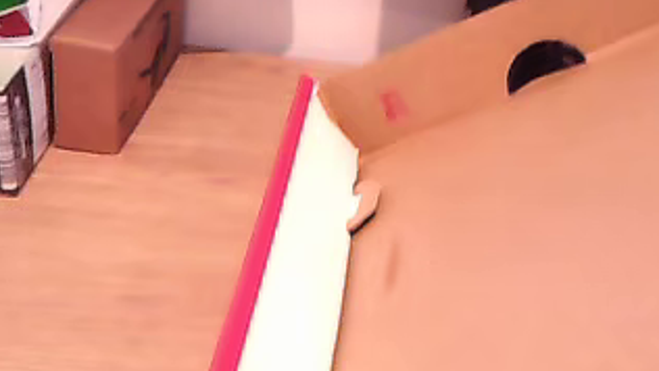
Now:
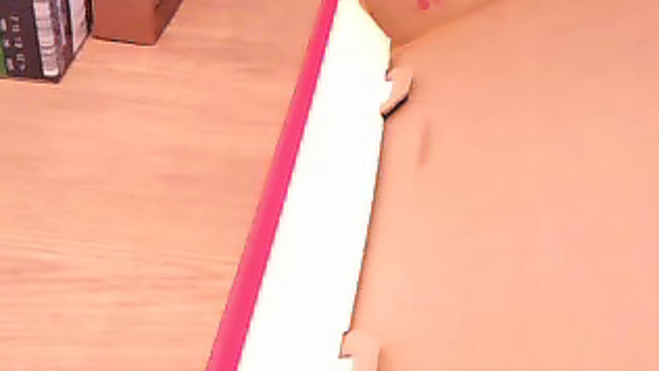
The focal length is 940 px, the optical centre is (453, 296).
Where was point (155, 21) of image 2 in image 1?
[119, 131]
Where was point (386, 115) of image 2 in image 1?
[353, 232]
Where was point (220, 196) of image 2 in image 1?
[180, 319]
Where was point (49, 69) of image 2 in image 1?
[7, 183]
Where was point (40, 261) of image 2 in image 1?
out of view
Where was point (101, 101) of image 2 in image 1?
[60, 215]
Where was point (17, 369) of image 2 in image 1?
out of view
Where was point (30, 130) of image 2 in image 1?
out of view
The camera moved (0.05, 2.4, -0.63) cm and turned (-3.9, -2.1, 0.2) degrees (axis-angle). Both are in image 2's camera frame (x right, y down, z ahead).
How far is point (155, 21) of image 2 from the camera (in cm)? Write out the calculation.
Match in image 1: (119, 131)
Lens distortion: small
Corrected for the turn = (119, 131) rotated by (3.9, 2.1, -0.2) degrees = (152, 68)
Shift in y = 68 − 21 = 47 px
Pixels from centre = 68 − 296 = -228 px
Depth = (focal length × move down − pixels from centre × move ahead) / shift = (940 × 2.4 − (-228) × (-0.63)) / 47 = (2256 − 143.64) / 47 = 2112.36 / 47 = 44.9 cm
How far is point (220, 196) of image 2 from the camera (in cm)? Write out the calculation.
Match in image 1: (180, 319)
Lens distortion: small
Corrected for the turn = (180, 319) rotated by (3.9, 2.1, -0.2) degrees = (217, 256)
Shift in y = 256 − 196 = 60 px
Pixels from centre = 256 − 296 = -40 px
Depth = (focal length × move down − pixels from centre × move ahead) / shift = (940 × 2.4 − (-40) × (-0.63)) / 60 = (2256 − 25.2) / 60 = 2230.8 / 60 = 37.2 cm
